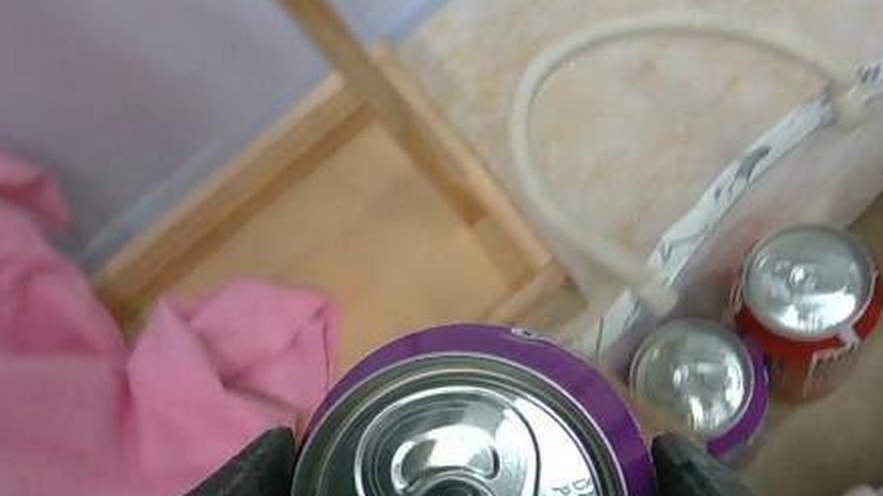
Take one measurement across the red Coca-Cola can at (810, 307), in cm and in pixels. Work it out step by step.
Real size ≈ 5.8 cm
Edges: (753, 339), (877, 272)
Size in pixels = √((877 − 753)² + (339 − 272)²) = 141 px
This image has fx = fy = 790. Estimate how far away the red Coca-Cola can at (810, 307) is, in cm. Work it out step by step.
Distance = focal length × real size / size in pixels = 790 × 5.8 / 141 = 32.5 cm
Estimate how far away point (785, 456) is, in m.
0.431
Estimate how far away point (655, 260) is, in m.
0.325
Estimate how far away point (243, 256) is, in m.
0.588
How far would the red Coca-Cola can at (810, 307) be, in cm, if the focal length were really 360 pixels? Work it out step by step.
Distance = focal length × real size / size in pixels = 360 × 5.8 / 141 = 14.8 cm
